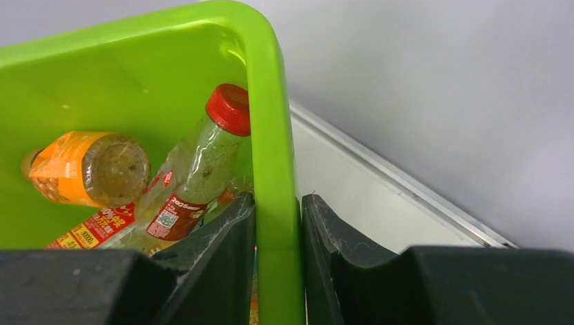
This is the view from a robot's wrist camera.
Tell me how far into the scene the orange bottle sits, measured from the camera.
21.4 cm
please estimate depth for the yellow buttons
This photo doesn't show any yellow buttons.
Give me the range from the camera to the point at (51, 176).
22.3 cm
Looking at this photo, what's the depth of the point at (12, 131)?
23.0 cm
